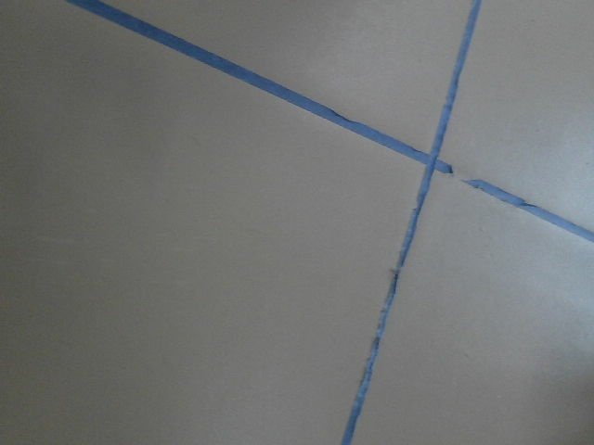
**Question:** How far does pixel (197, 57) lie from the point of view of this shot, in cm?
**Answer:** 32.5 centimetres

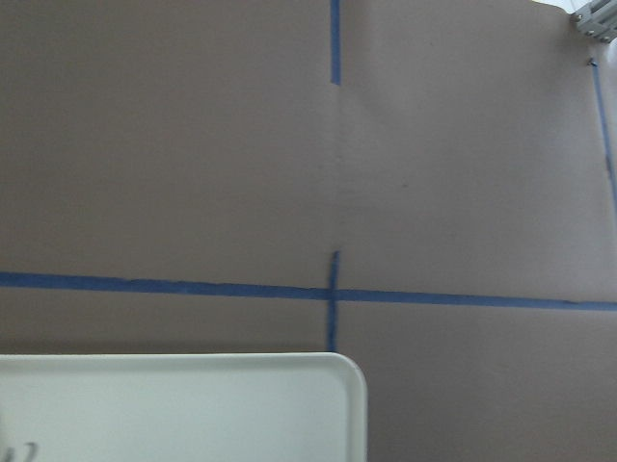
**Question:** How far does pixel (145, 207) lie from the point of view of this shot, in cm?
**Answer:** 34.4 centimetres

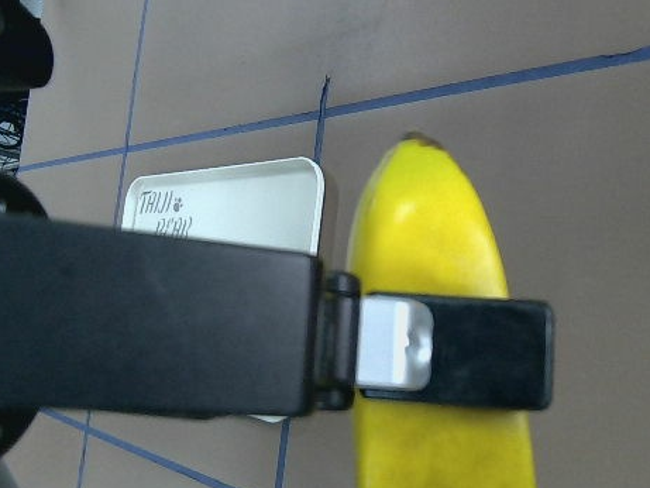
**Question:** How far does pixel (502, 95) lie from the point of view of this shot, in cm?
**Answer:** 52.2 centimetres

